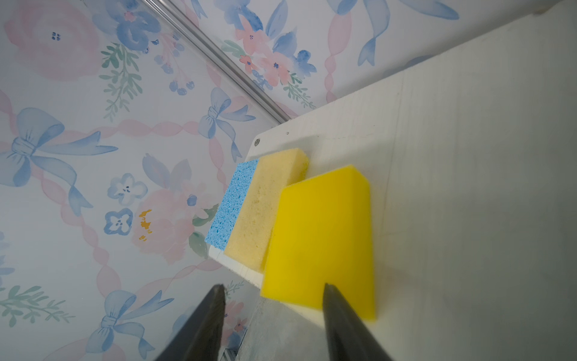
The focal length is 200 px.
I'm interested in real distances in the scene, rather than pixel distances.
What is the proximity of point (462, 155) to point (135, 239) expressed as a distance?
0.606m

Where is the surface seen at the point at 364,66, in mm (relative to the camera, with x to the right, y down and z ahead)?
(185, -216, 407)

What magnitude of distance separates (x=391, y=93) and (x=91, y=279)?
0.648m

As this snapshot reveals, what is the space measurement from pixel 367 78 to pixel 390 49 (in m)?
0.073

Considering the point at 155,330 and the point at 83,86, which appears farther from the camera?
the point at 155,330

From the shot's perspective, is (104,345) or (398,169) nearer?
(398,169)

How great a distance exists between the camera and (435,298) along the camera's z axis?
9.7 centimetres

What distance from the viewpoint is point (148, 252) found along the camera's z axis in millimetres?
516

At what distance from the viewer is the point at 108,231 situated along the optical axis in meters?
0.466

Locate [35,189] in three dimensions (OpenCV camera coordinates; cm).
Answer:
(-46.6, 1.6, 39.5)

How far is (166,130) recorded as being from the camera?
20.60 inches

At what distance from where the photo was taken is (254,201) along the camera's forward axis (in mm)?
219

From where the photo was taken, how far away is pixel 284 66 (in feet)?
1.671

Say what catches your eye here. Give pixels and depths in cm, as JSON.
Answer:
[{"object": "bright yellow sponge", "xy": [319, 238], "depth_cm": 13.0}]

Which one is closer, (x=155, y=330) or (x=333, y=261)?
(x=333, y=261)

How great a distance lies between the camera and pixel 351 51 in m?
0.393

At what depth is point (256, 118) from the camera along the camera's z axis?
669 mm

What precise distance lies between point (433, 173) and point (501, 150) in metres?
0.029
